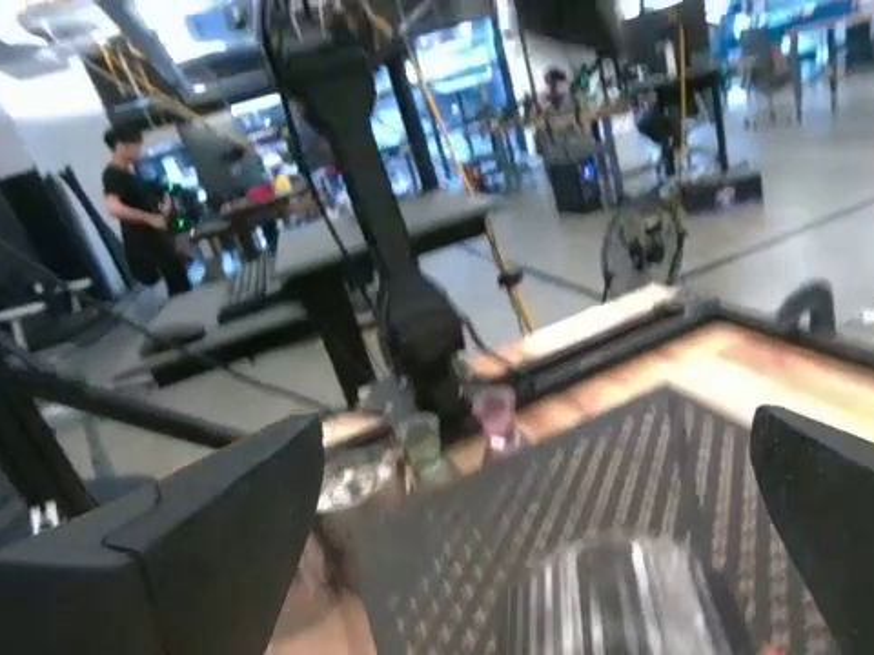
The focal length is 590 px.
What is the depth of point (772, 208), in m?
3.967
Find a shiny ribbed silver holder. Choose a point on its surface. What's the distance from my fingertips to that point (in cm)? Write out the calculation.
Where the fingertips would meet: at (546, 432), depth ≈ 10.9 cm
Shiny ribbed silver holder: at (612, 599), depth ≈ 23.8 cm
Ahead = object depth - fingertip depth = 23.8 - 10.9 = 12.9 cm
Right of the fingertips ≈ 3.9 cm
Down from the fingertips ≈ 9.0 cm
Straight-line distance = √(ahead² + right² + down²) = √(12.9² + 3.9² + 9.0²) = 16.2 cm
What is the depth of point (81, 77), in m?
4.331
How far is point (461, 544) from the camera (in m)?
0.291
